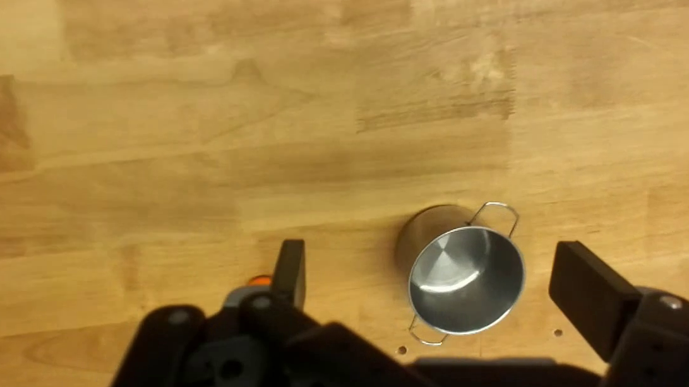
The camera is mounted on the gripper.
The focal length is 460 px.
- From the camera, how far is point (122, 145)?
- 0.382 m
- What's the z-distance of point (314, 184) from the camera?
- 0.401 m
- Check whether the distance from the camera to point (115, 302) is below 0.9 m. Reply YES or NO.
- YES
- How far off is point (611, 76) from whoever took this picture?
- 0.392 m
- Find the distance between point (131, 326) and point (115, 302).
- 0.028 m
